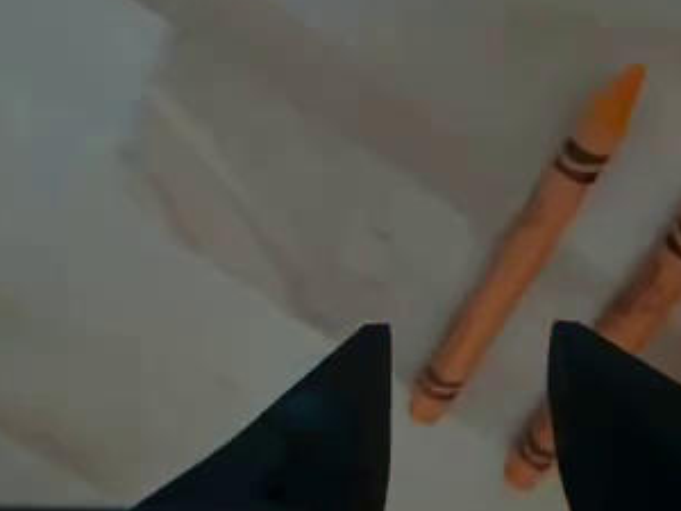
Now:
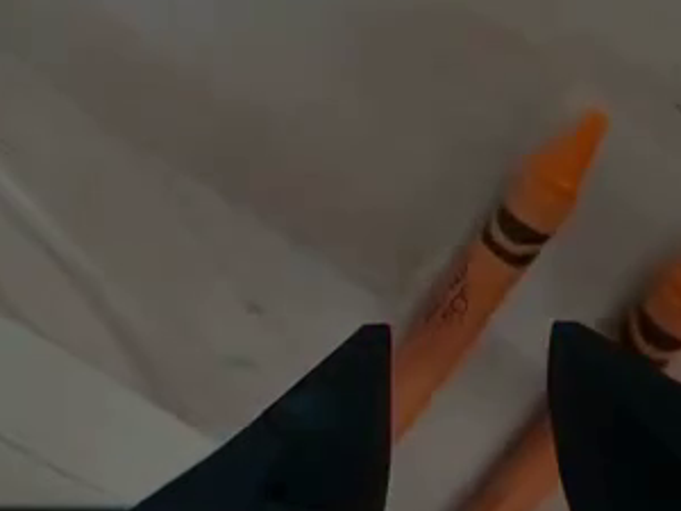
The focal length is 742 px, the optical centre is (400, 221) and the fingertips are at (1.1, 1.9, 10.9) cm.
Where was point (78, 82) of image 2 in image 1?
[258, 63]
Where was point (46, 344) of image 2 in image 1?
[215, 268]
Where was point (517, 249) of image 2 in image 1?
[582, 170]
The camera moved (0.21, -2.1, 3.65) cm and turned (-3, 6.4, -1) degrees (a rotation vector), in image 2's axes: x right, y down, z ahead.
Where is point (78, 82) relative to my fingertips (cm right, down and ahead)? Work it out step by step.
In image 1: (258, 63)
Lens distortion: small
Corrected for the turn = (258, 63) rotated by (3, -6.4, 1) degrees = (171, 13)
Disparity in x = 171 − 78 = 93 px
Pixels from centre = 171 − 400 = -229 px
Depth = (focal length × move right − pixels from centre × move ahead) / disparity = (742 × 0.21 − (-229) × 3.65) / 93 = (155.82 − (-835.85)) / 93 = 991.67 / 93 = 10.7 cm
Right of the camera = (x − centre x) × depth / focal length = (78 − 400) × 10.7 / 742 = -4.6 cm
Down from the camera = (y − centre y) × depth / focal length = (82 − 221) × 10.7 / 742 = -2.0 cm
Offset = (right, down, depth) − fingertips = (-4.6, -2.0, 10.7) − (1.1, 1.9, 10.9) = (-5.7, -3.9, -0.2) cm
Would the fingertips close on that exact spot? no
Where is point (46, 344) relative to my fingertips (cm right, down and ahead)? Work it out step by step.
In image 1: (215, 268)
Lens distortion: small
Corrected for the turn = (215, 268) rotated by (3, -6.4, 1) degrees = (124, 226)
Disparity in y = 226 − 344 = -118 px
Pixels from centre = 226 − 221 = 5 px
Depth = (focal length × move down − pixels from centre × move ahead) / disparity = (742 × (-2.1) − 5 × 3.65) / (-118) = (-1558.2 − 18.25) / (-118) = -1576.45 / (-118) = 13.4 cm
Right of the camera = (x − centre x) × depth / focal length = (46 − 400) × 13.4 / 742 = -6.4 cm
Down from the camera = (y − centre y) × depth / focal length = (344 − 221) × 13.4 / 742 = 2.2 cm
Offset = (right, down, depth) − fingertips = (-6.4, 2.2, 13.4) − (1.1, 1.9, 10.9) = (-7.5, 0.3, 2.5) cm
Would the fingertips close on that exact spot? no
